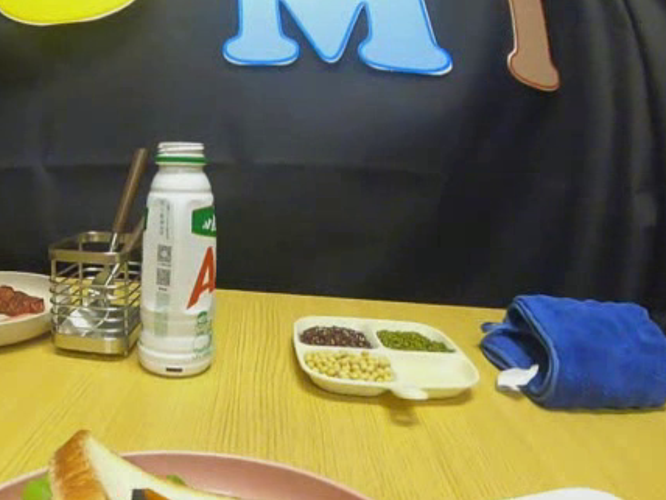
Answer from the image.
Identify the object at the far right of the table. It is a blue cloth, like a towel.
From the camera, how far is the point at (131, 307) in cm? From the viewpoint of this photo, the point at (131, 307) is 42 cm away.
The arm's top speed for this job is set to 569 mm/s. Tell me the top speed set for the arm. 569 mm/s
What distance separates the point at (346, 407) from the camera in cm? Measured from the camera, the point at (346, 407) is 38 cm away.
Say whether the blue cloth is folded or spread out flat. Folded
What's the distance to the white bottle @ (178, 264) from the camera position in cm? The range from the camera to the white bottle @ (178, 264) is 37 cm.
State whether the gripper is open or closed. The gripper can't be clearly seen in this photo, so I can't tell whether it is open or closed.
